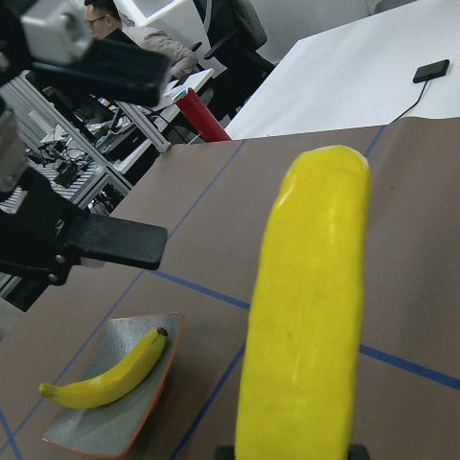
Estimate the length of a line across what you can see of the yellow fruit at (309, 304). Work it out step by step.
Actual size ≈ 3.3 cm
Opposite edges: (252, 299), (362, 309)
Size in the image = √((362 − 252)² + (309 − 299)²) = 110 px
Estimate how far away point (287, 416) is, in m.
0.12
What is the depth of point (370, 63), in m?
1.21
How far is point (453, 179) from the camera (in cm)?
59.9
